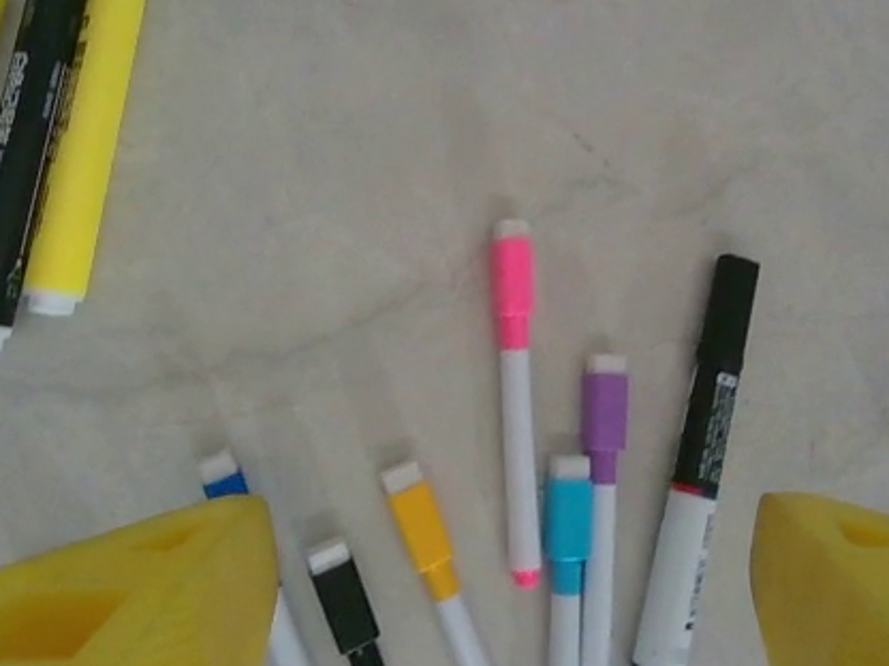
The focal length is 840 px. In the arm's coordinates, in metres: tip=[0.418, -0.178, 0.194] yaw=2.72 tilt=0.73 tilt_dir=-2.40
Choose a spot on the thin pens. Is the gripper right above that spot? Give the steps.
Thin pens: at (520, 455)
Where the gripper would land: (319, 451)
Offset right in the picture ≈ 0.060 m
Offset up in the picture ≈ -0.003 m
Picture right, in the arm's axes = (cos(yaw), sin(yaw)) = (cos(2.72), sin(2.72)) = (-0.912, 0.409)
Picture up, in the arm's axes = (-sin(yaw), cos(yaw)) = (-0.409, -0.912)
Move = offset right × picture right + offset up × picture up = 0.060 × (-0.912, 0.409) + (-0.003) × (-0.409, -0.912) = (-0.053, 0.027) m
New position = tip + move = (0.418, -0.178) + (-0.053, 0.027) = (0.365, -0.151) m
Distance to move = √((-0.053)² + 0.027²) = 0.059 m
Lined up (within 0.02 m)? 0.059 ≥ 0.02, so no
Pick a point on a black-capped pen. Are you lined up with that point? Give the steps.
Black-capped pen: at (347, 609)
Where the gripper would land: (319, 451)
Offset right in the picture ≈ 0.008 m
Offset up in the picture ≈ -0.043 m
Picture right, in the arm's axes = (cos(yaw), sin(yaw)) = (cos(2.72), sin(2.72)) = (-0.912, 0.409)
Picture up, in the arm's axes = (-sin(yaw), cos(yaw)) = (-0.409, -0.912)
Move = offset right × picture right + offset up × picture up = 0.008 × (-0.912, 0.409) + (-0.043) × (-0.409, -0.912) = (0.010, 0.042) m
New position = tip + move = (0.418, -0.178) + (0.010, 0.042) = (0.428, -0.136) m
Distance to move = √(0.010² + 0.042²) = 0.043 m
Lined up (within 0.02 m)? 0.043 ≥ 0.02, so no
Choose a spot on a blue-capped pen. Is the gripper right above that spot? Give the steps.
Blue-capped pen: at (223, 472)
Where the gripper would land: (319, 451)
Offset right in the picture ≈ -0.028 m
Offset up in the picture ≈ -0.005 m
Picture right, in the arm's axes = (cos(yaw), sin(yaw)) = (cos(2.72), sin(2.72)) = (-0.912, 0.409)
Picture up, in the arm's axes = (-sin(yaw), cos(yaw)) = (-0.409, -0.912)
Move = offset right × picture right + offset up × picture up = -0.028 × (-0.912, 0.409) + (-0.005) × (-0.409, -0.912) = (0.028, -0.007) m
New position = tip + move = (0.418, -0.178) + (0.028, -0.007) = (0.446, -0.185) m
Distance to move = √(0.028² + (-0.007)²) = 0.029 m
Lined up (within 0.02 m)? 0.029 ≥ 0.02, so no
